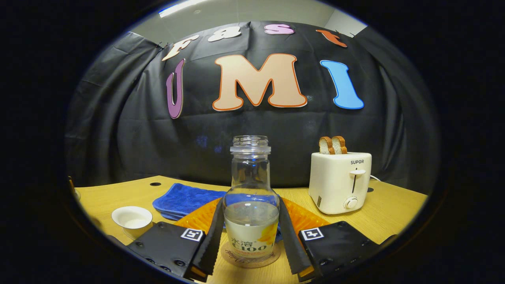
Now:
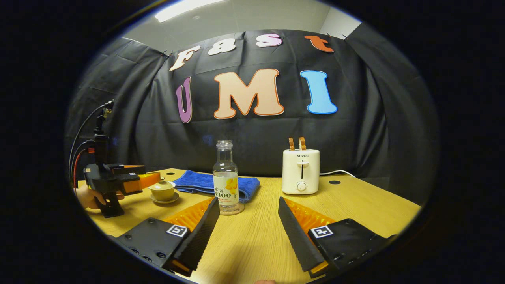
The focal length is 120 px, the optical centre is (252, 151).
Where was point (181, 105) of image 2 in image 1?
[171, 96]
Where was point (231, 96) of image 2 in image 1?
[237, 82]
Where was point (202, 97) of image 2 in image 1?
[197, 85]
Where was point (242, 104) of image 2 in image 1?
[252, 92]
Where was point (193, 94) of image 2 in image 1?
[186, 81]
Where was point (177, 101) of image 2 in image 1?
[167, 93]
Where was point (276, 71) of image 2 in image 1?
[293, 57]
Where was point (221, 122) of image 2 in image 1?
[222, 116]
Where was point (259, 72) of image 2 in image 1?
[272, 56]
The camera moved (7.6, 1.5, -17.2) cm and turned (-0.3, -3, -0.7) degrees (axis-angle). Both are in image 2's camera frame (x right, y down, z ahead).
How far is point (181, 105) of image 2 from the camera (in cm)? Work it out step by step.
Match in image 1: (171, 96)
Lens distortion: too large to triangulate
Depth ≈ 62.0 cm
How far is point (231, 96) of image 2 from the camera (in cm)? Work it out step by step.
Match in image 1: (237, 82)
Lens distortion: too large to triangulate
Depth ≈ 57.1 cm
